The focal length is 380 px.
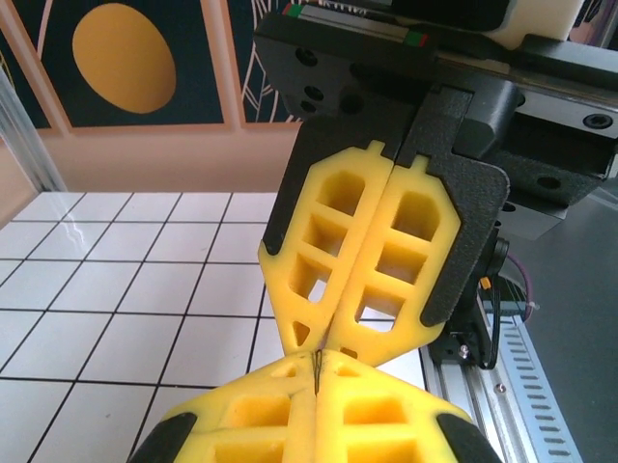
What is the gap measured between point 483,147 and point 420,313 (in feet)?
0.142

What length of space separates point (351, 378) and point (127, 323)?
0.499m

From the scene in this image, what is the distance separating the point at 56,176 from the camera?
816 mm

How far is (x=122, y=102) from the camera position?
0.709 metres

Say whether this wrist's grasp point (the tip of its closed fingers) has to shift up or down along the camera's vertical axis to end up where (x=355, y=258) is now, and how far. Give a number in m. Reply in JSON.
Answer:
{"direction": "up", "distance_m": 0.028}

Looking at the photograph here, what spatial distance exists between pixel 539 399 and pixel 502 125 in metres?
0.417

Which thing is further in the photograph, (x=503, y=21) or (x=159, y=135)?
(x=159, y=135)

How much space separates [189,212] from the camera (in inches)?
27.12

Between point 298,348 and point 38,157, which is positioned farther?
point 38,157

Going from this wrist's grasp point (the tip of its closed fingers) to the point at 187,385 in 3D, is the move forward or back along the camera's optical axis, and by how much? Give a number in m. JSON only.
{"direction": "forward", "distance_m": 0.336}

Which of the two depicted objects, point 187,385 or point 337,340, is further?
point 187,385

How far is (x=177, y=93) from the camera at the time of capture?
0.690 m

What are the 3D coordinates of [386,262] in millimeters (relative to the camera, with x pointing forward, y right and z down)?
(105, 22, 8)

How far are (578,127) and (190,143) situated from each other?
73.1 cm

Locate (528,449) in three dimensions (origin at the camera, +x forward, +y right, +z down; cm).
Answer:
(36.3, 21.3, 20.7)

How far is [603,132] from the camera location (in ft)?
0.322

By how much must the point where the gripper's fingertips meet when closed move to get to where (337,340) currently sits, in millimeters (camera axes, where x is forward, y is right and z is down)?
(6, 7, -6)

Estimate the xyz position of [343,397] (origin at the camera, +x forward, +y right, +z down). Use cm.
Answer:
(7.0, 0.7, 3.0)

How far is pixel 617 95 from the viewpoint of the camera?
9.1cm

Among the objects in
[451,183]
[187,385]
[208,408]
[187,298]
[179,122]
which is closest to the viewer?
[208,408]

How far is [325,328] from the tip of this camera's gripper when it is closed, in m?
0.012

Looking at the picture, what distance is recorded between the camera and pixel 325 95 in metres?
0.120

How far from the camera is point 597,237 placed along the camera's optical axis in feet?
1.916

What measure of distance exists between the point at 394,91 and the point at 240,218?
583 millimetres

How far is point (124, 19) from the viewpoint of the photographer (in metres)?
0.617

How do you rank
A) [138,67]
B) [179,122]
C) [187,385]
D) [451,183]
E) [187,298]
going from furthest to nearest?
[179,122] > [138,67] > [187,298] > [187,385] > [451,183]

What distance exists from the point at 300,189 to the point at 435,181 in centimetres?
3.4
